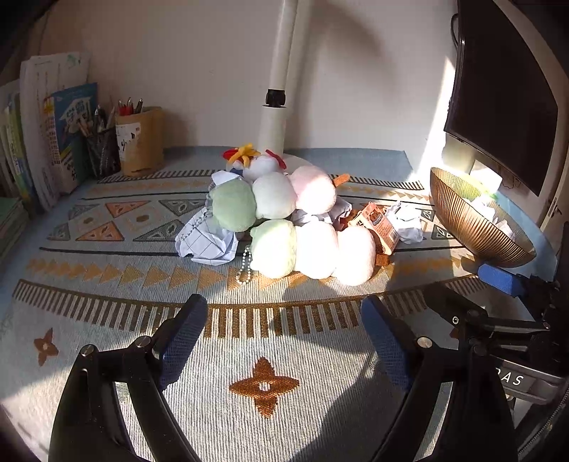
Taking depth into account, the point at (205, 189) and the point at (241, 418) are 284 mm apart.
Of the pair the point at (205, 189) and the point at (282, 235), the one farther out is the point at (205, 189).
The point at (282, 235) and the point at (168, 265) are 110 mm apart.
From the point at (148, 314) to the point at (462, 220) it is 369 mm.
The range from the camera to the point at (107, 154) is 305 mm.
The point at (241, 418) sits 96 mm from the camera.
